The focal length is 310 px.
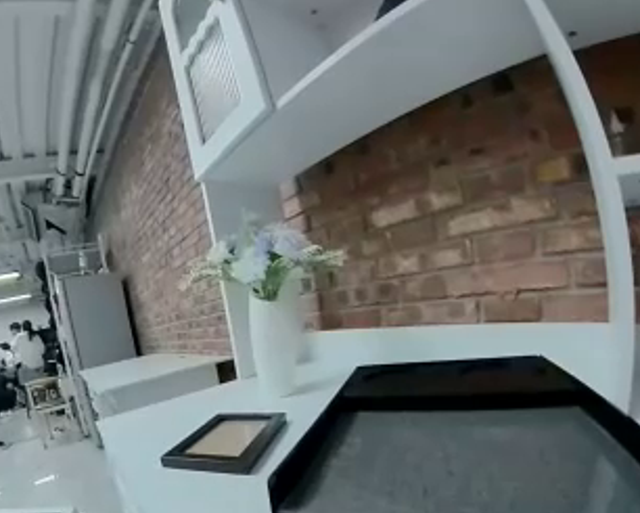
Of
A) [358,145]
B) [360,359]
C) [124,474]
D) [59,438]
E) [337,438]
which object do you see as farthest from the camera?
[59,438]

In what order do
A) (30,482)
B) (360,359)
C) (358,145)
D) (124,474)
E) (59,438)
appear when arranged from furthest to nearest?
1. (59,438)
2. (30,482)
3. (358,145)
4. (360,359)
5. (124,474)

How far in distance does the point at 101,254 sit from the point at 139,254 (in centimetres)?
115.8

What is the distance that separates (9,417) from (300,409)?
16.135ft

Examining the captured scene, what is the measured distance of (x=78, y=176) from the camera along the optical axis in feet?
8.251

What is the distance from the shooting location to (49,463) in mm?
1574

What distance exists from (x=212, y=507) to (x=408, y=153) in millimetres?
758

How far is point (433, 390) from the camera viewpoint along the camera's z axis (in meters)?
0.256

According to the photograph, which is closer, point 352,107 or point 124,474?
point 124,474

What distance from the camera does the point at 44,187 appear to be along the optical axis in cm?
288.9

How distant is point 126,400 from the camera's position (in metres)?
0.918

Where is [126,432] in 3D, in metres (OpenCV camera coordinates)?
(-0.304, 0.276, 0.388)

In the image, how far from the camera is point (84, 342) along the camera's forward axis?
206.1 centimetres

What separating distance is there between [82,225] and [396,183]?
4196mm

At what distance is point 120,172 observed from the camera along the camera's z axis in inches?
91.61

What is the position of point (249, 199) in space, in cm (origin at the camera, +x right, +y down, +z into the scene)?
(-17.7, -15.3, 85.4)

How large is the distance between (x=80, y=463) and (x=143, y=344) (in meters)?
1.178

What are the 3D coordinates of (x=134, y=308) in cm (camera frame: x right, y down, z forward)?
(-157.0, 38.2, 240.0)

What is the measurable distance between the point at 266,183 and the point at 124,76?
1779 millimetres

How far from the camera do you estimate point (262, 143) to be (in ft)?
2.248

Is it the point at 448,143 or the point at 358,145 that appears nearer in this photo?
the point at 448,143

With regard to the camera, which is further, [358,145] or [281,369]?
[358,145]

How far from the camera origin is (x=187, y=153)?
1.478 metres
